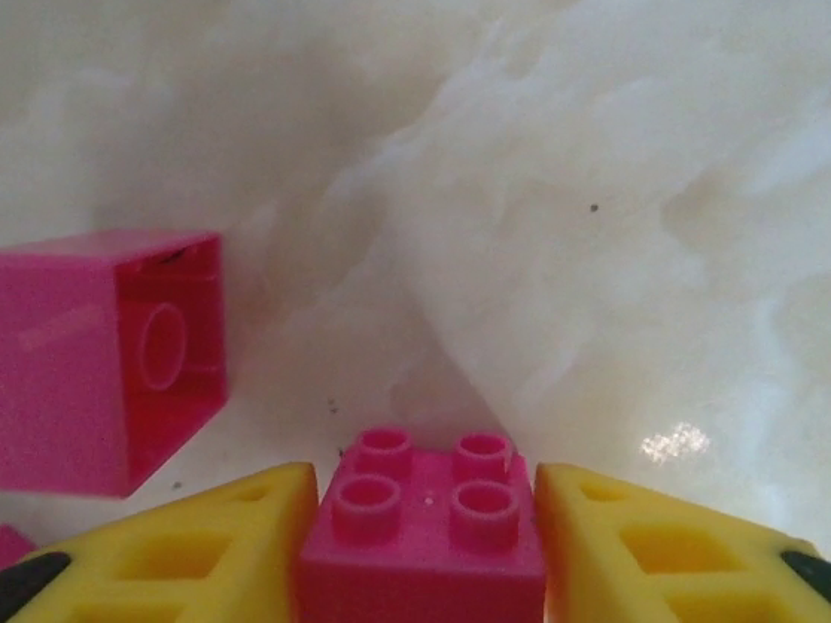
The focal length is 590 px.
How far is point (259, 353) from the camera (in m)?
0.103
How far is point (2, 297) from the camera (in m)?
0.071
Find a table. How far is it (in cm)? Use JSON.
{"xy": [617, 131], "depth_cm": 9.2}
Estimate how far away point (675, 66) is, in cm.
8.9
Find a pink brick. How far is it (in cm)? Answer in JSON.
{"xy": [426, 519], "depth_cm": 8.3}
